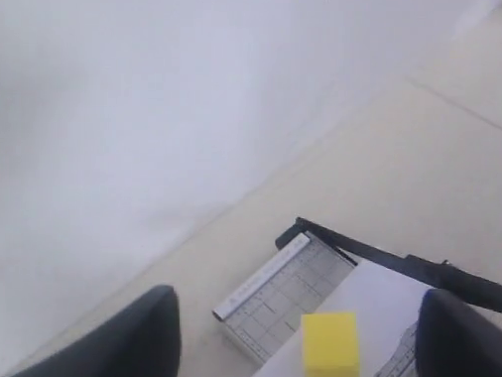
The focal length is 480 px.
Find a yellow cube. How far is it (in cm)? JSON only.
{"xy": [329, 332], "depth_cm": 52.3}
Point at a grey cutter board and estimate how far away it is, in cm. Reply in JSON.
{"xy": [261, 313], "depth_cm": 60.9}
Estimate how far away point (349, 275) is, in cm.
63.1
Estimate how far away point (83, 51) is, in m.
0.450
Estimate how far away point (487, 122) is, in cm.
83.4
